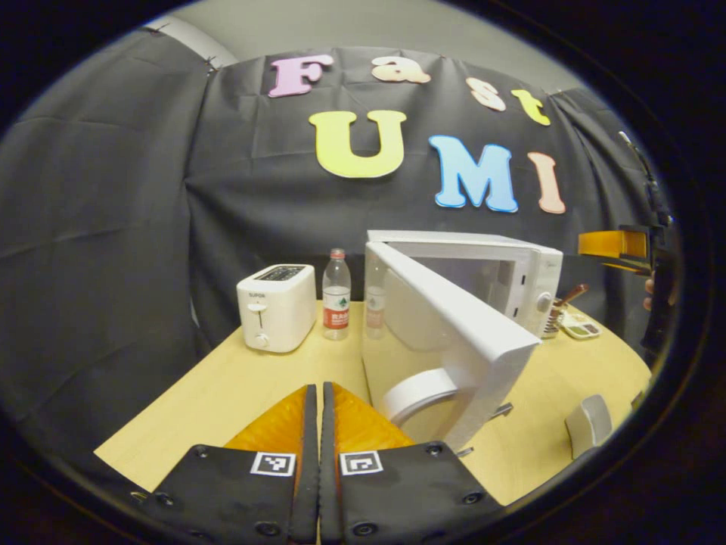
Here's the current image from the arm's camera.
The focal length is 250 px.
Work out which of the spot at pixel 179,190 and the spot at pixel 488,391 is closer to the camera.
the spot at pixel 488,391
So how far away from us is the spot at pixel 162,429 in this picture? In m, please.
0.20 meters
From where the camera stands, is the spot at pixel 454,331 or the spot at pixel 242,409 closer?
the spot at pixel 454,331
